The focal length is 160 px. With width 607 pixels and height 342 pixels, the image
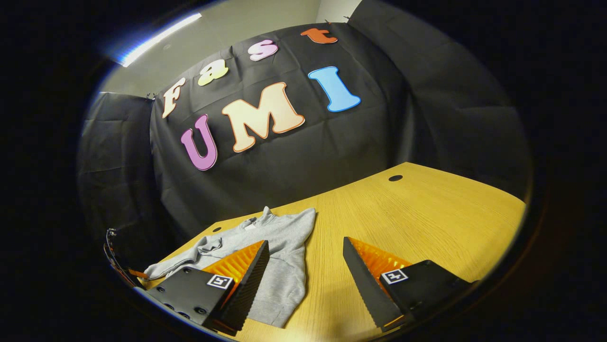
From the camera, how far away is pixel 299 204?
26.00 inches

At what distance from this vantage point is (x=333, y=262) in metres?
0.24

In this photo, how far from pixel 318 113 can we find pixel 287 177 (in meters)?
0.37

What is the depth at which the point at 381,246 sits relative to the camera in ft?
0.74

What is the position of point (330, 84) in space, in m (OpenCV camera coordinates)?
(0.134, -0.524, 0.646)

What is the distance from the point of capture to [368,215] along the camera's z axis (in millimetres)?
352

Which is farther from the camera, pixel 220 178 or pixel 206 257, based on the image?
pixel 220 178

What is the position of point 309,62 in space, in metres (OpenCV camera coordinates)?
(0.027, -0.719, 0.637)

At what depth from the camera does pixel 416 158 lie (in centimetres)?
69.0

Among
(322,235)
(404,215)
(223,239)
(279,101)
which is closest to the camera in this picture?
(404,215)

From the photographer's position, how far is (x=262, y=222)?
53.3 centimetres

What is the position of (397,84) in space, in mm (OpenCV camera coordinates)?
(552, -612, 619)

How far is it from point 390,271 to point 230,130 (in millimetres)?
833

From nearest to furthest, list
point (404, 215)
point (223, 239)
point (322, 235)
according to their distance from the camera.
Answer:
1. point (404, 215)
2. point (322, 235)
3. point (223, 239)

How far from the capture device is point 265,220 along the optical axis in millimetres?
543

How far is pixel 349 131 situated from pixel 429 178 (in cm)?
42.4

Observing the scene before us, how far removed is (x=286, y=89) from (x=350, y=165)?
0.54m

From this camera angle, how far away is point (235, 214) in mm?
776

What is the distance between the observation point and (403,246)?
196 millimetres

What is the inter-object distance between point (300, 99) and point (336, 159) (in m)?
0.38

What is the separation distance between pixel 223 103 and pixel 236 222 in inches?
28.69

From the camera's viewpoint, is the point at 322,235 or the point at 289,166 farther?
the point at 289,166

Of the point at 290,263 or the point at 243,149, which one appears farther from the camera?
the point at 243,149
